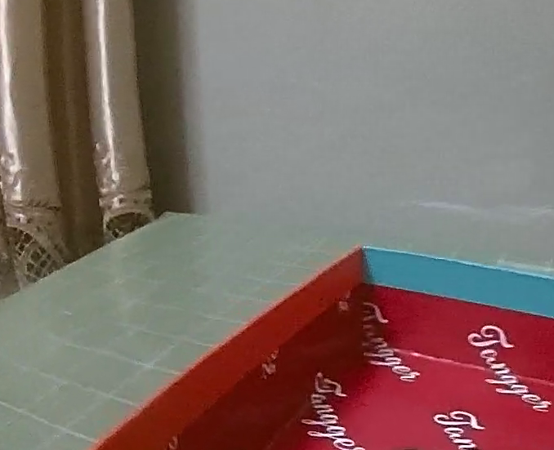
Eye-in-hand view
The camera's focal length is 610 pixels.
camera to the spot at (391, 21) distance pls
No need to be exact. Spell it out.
twenty-one inches

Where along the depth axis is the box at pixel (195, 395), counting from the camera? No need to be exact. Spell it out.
eight inches

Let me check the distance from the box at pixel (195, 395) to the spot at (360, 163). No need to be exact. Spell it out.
sixteen inches

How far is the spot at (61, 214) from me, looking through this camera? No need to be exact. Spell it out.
twenty-five inches

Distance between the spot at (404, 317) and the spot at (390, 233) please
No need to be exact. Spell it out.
eleven inches

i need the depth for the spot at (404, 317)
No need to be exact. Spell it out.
twelve inches

